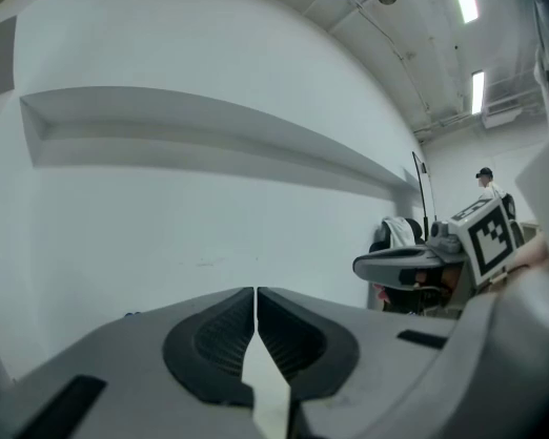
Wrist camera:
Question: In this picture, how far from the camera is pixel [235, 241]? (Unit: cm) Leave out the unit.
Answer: 50.4

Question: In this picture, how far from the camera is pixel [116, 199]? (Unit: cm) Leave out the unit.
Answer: 30.7

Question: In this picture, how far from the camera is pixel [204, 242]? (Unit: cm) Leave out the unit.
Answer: 44.9

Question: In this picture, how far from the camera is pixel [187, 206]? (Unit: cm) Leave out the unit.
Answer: 42.5

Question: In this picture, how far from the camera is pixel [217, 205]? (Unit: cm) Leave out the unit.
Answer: 47.7

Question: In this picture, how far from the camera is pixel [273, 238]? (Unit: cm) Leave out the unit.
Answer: 59.0

